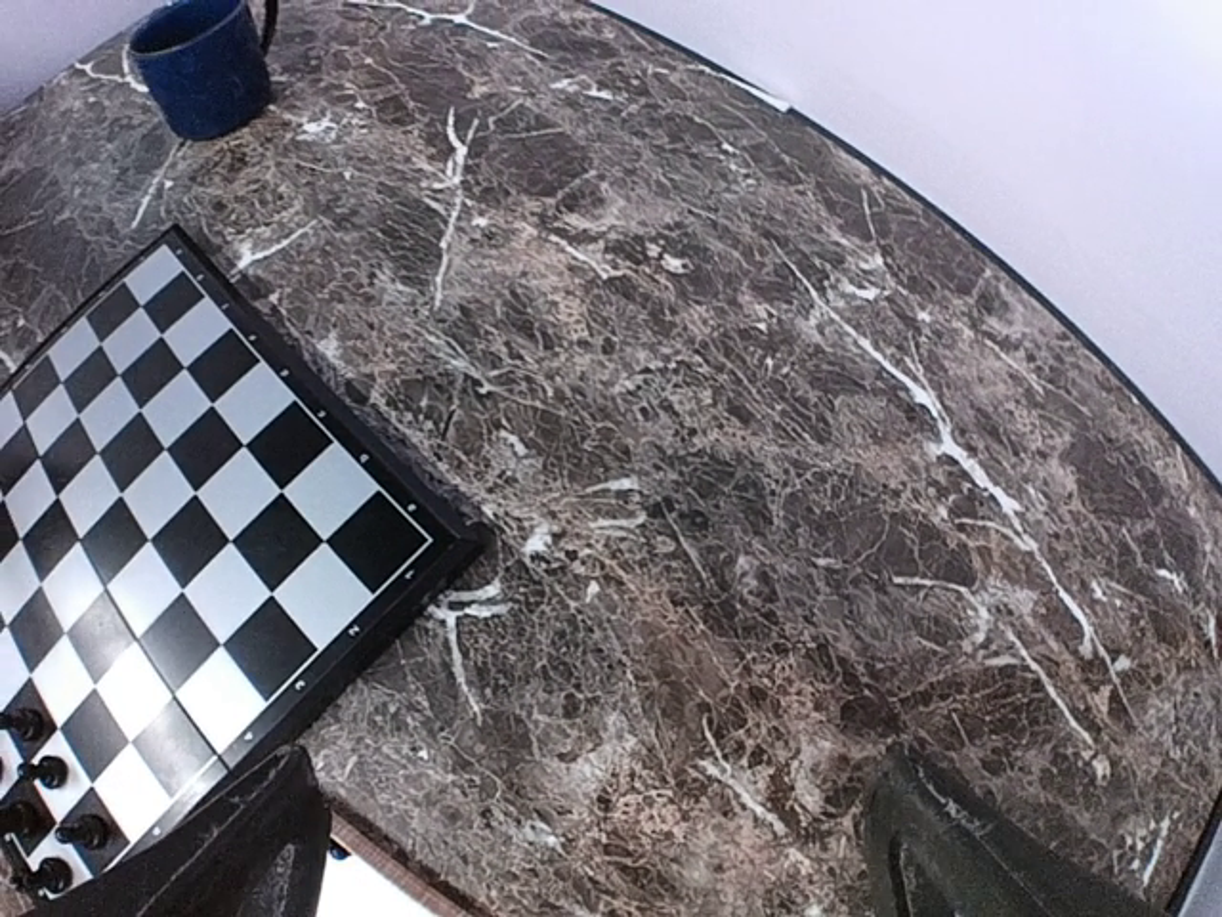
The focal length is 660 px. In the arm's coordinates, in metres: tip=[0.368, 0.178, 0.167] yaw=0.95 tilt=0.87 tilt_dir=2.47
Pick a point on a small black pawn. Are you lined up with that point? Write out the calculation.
Small black pawn: at (86, 831)
Where the gripper would land if it went straight down: (574, 760)
Offset right in the picture ≈ -0.206 m
Offset up in the picture ≈ -0.055 m
Picture right, in the arm's axes = (cos(yaw), sin(yaw)) = (cos(0.95), sin(0.95)) = (0.582, 0.813)
Picture up, in the arm's axes = (-sin(yaw), cos(yaw)) = (-0.813, 0.582)
Move = offset right * picture right + offset up * picture up = -0.206 * (0.582, 0.813) + (-0.055) * (-0.813, 0.582) = (-0.075, -0.199) m
Goal = tip + move = (0.368, 0.178) + (-0.075, -0.199) = (0.293, -0.021) m
Length of the move = sqrt((-0.075)^2 + (-0.199)^2) = 0.213 m
Lined up (within 0.02 m)? 0.213 >= 0.02, so no
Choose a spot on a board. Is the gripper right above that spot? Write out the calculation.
Board: at (218, 545)
Where the gripper would land if it went straight down: (574, 760)
Offset right in the picture ≈ -0.154 m
Offset up in the picture ≈ 0.079 m
Picture right, in the arm's axes = (cos(yaw), sin(yaw)) = (cos(0.95), sin(0.95)) = (0.582, 0.813)
Picture up, in the arm's axes = (-sin(yaw), cos(yaw)) = (-0.813, 0.582)
Move = offset right * picture right + offset up * picture up = -0.154 * (0.582, 0.813) + 0.079 * (-0.813, 0.582) = (-0.154, -0.079) m
Goal = tip + move = (0.368, 0.178) + (-0.154, -0.079) = (0.214, 0.099) m
Length of the move = sqrt((-0.154)^2 + (-0.079)^2) = 0.173 m
Lined up (within 0.02 m)? 0.173 >= 0.02, so no
